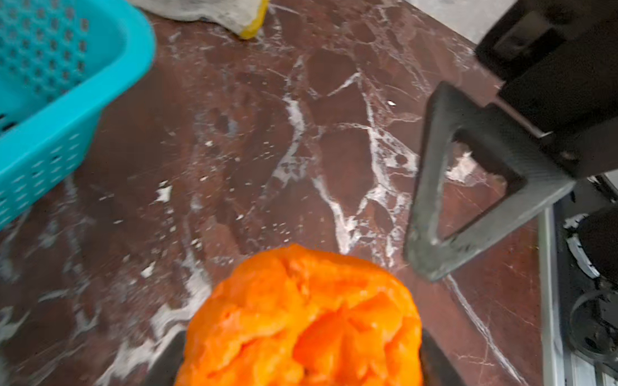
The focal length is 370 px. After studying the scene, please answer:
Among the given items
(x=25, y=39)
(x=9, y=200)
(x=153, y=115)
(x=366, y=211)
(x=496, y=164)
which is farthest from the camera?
(x=366, y=211)

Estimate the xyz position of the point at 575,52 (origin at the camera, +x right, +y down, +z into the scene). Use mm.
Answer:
(91, -45, 124)

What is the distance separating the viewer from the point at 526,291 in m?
0.340

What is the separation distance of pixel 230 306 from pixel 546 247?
1.244 feet

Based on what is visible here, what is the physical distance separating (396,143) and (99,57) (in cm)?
26.3

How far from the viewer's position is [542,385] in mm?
304

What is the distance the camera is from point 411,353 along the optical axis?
79 millimetres

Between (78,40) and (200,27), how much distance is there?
157 mm

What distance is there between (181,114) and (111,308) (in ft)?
0.458

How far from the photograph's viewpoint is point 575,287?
351 mm

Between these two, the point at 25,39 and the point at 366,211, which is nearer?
the point at 25,39

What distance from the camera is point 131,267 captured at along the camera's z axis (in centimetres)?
23.6

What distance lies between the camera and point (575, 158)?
0.156 metres

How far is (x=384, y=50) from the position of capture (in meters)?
0.428

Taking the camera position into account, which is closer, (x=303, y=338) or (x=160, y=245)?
(x=303, y=338)

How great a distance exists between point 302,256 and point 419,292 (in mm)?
233

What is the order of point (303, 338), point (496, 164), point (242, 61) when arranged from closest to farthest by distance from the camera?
point (303, 338) < point (496, 164) < point (242, 61)

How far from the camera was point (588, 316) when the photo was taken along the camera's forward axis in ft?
1.102

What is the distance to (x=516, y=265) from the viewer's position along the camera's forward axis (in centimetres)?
34.9

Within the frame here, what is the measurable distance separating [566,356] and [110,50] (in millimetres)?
389

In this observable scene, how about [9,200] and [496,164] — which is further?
[9,200]

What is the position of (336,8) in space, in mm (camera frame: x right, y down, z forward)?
(33, -210, 431)

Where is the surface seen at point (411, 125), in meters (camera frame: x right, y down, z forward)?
(0.105, -0.067, 0.383)
